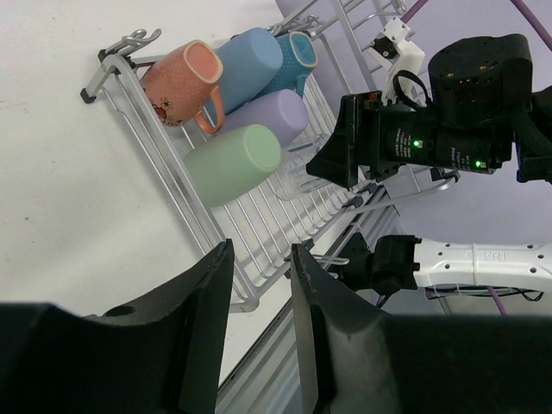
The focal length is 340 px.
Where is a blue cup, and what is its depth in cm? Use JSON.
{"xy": [252, 58], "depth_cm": 37.8}
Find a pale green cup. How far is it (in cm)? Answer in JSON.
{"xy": [236, 159], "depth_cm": 33.5}
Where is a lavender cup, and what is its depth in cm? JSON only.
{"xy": [280, 109], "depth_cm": 38.3}
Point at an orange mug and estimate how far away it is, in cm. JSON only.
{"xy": [178, 84], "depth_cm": 34.0}
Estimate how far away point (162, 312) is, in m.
0.073
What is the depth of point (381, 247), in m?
0.548
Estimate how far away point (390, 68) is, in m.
0.349
